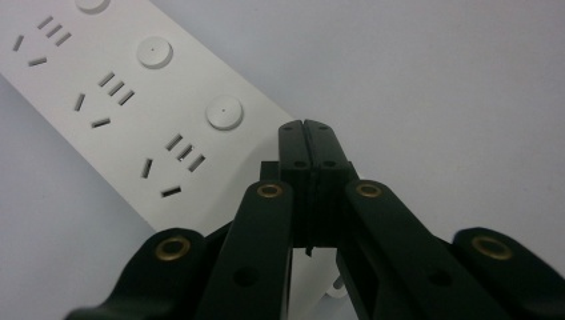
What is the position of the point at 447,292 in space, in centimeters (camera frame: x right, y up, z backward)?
(2.8, -2.2, -4.8)

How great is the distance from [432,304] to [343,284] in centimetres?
8.4

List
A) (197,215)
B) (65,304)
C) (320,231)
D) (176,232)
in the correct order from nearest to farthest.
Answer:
(176,232)
(320,231)
(197,215)
(65,304)

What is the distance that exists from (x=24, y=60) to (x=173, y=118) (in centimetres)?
7.2

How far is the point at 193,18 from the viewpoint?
0.542ft

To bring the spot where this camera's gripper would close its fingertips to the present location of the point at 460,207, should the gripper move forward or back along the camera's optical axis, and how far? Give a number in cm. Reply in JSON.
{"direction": "forward", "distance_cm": 2.6}

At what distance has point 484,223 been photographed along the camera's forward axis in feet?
0.445

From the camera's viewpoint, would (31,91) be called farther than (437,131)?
No

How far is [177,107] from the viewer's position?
119 millimetres

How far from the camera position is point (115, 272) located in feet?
0.436

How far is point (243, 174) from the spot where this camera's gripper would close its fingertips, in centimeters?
2.5

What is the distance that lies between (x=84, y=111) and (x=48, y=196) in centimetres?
5.5

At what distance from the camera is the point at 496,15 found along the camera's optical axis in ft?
0.537

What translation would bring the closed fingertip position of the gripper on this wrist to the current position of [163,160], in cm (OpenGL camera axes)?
(-5.7, 0.2, -0.2)

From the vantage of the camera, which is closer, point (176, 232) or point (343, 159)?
point (176, 232)

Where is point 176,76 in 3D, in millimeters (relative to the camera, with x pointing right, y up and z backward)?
(-45, 35, -122)

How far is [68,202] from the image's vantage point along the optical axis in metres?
0.140

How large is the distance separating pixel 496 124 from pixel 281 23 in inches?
4.97

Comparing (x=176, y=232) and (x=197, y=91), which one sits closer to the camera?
(x=176, y=232)

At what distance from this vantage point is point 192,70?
123 mm

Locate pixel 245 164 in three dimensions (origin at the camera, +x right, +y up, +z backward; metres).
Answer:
(-0.014, -0.002, -0.113)

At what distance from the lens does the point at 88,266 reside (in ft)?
0.438

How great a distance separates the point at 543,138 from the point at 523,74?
36 mm

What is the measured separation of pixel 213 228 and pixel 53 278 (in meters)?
0.089

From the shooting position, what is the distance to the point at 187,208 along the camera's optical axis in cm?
10.9

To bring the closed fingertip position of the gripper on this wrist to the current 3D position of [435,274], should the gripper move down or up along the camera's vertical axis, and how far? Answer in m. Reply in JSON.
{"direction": "down", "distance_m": 0.019}

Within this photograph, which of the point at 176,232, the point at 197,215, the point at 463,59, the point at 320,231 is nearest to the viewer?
the point at 176,232
